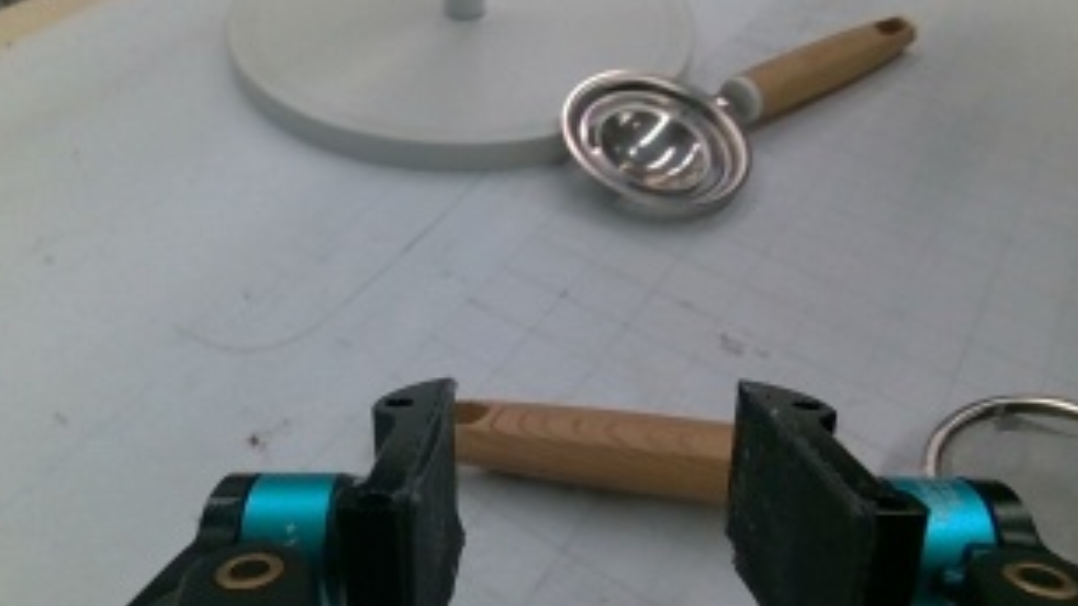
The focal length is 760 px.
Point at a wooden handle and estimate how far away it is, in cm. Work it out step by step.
Location: (600, 450)
Opposite edges: (587, 484), (596, 411)
Apparent span = sqrt((596 - 587)^2 + (484 - 411)^2) = 74 px
Real span ≈ 1.9 cm
Distance = focal length * real span / apparent span = 760 * 1.9 / 74 = 19.5 cm
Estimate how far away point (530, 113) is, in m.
0.296
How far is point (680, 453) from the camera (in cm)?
18.7
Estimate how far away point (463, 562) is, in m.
0.193
